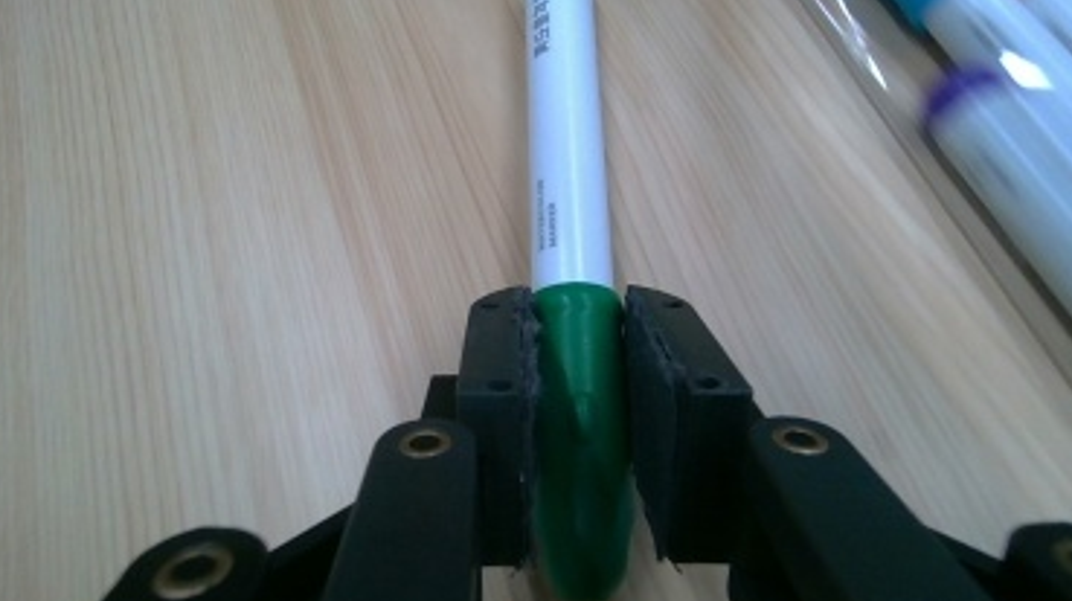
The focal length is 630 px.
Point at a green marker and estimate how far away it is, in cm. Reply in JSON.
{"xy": [567, 178], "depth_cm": 10.0}
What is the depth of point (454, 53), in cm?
14.7
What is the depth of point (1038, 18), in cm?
13.0
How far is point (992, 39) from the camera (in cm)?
12.7
